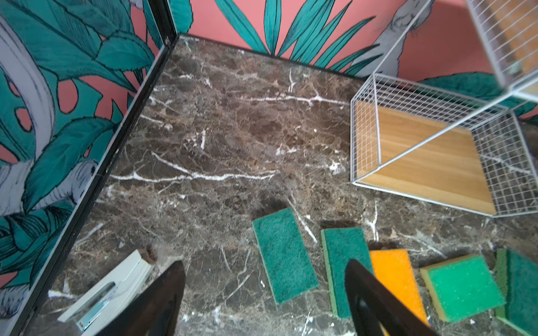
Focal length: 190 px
[request] A cursor meant for the green sponge seen at <292, 278> was placed on the orange sponge seen at <393, 270> by mistake. Which direction, as seen in this photo, corrects it: right or left?
[reply] Left.
[request] Claim one: the orange sponge seen at <393, 270> sits left of the green sponge seen at <292, 278>. Claim two: the orange sponge seen at <393, 270> sits right of the green sponge seen at <292, 278>. Which claim is false, the first claim or the second claim?
[reply] The first claim.
